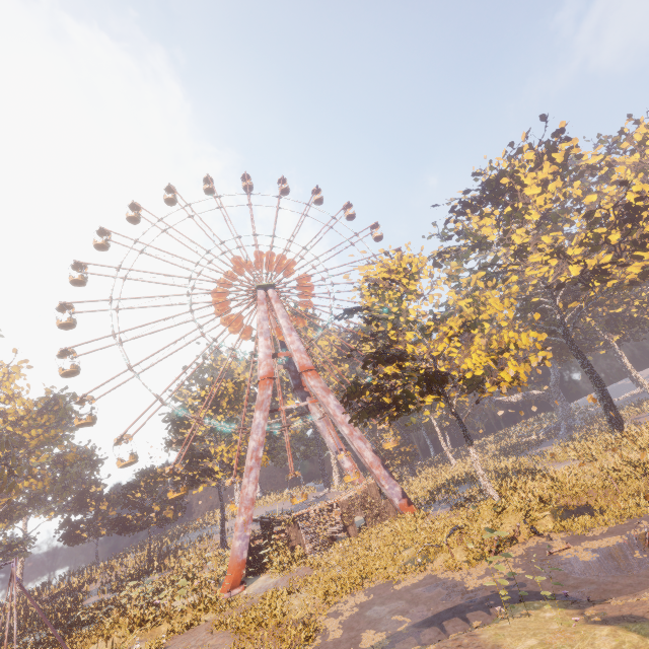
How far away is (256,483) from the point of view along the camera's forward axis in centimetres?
2684

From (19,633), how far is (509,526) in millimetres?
42576

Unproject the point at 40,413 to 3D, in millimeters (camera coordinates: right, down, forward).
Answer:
(-40568, 12655, 46281)

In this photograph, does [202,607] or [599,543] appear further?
[202,607]

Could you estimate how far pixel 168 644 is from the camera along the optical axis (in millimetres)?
16109

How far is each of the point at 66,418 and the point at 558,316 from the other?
73.1 metres

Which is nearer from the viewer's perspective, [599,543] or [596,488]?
[599,543]

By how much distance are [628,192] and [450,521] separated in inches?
1105

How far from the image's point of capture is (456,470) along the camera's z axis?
4900 cm

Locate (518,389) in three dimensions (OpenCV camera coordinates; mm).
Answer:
(13624, 4589, 22766)

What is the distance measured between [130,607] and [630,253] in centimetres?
4709

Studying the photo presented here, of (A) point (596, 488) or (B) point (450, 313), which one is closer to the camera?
(A) point (596, 488)

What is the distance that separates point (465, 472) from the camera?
42.5 m

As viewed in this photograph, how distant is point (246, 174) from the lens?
4894 centimetres

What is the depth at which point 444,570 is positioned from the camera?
16453 millimetres

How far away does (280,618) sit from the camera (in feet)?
47.6

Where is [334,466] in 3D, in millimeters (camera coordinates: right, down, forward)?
(1993, 29472, 67125)

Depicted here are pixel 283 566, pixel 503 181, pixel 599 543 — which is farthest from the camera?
pixel 503 181

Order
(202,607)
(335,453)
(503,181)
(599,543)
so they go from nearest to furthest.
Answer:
(599,543) < (202,607) < (503,181) < (335,453)

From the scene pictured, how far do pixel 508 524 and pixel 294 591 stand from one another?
1246cm

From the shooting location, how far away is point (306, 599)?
1731 centimetres

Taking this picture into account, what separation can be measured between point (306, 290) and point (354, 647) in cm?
3346

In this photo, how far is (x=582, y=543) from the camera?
14703 mm
